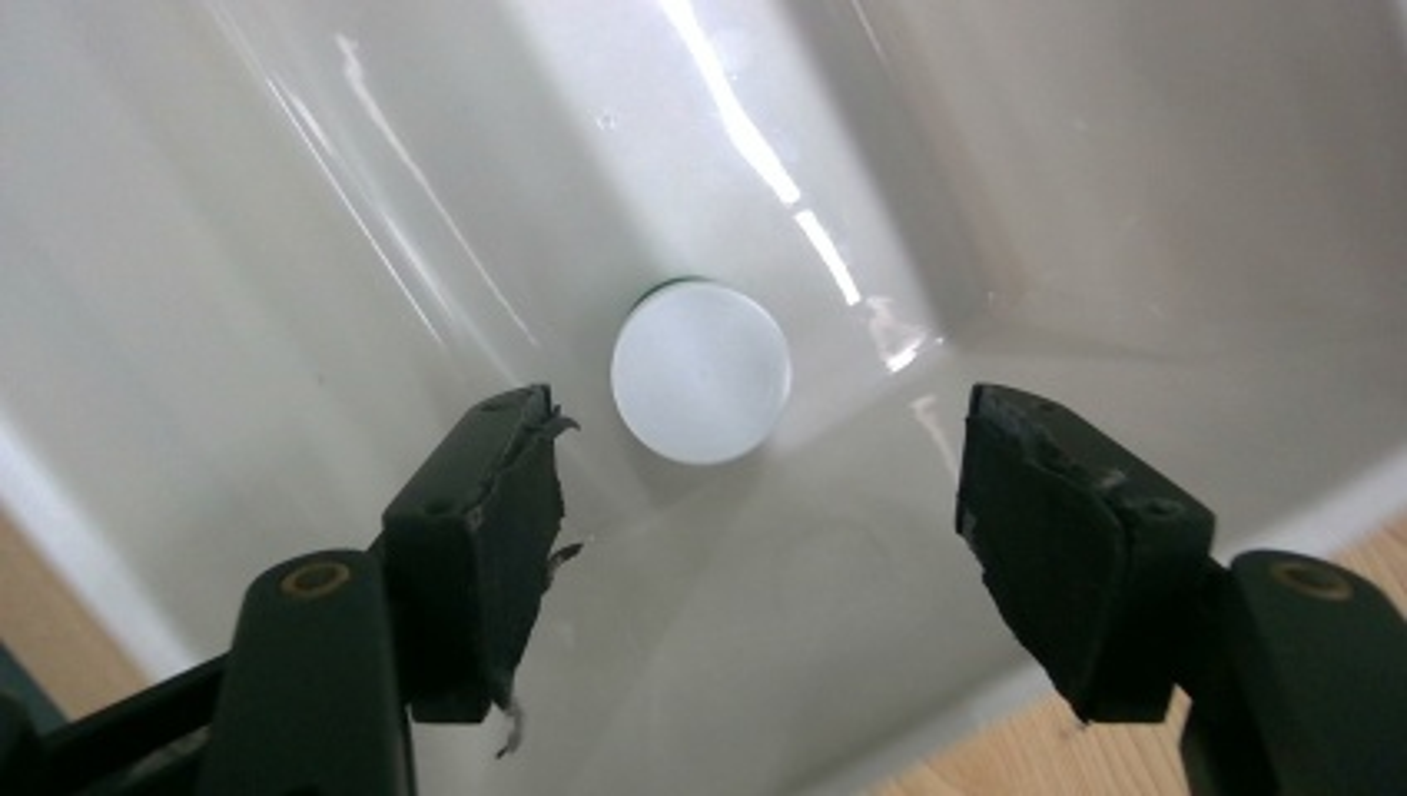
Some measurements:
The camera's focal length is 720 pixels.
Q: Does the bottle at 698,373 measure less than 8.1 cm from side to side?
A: Yes
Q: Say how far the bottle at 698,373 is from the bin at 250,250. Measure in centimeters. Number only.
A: 10
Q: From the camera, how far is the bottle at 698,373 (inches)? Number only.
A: 6
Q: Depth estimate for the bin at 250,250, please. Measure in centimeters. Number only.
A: 15
